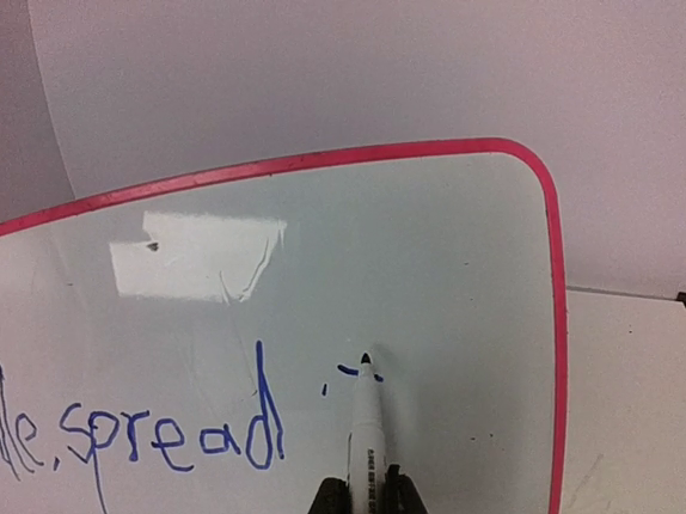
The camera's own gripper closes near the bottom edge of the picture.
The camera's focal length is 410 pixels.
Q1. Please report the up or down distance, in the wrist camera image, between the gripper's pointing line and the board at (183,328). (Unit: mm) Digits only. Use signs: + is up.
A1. 9

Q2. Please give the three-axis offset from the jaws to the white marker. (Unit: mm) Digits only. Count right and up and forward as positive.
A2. [-2, 8, -1]

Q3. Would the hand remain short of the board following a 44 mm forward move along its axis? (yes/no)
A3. Yes

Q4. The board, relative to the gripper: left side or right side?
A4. left

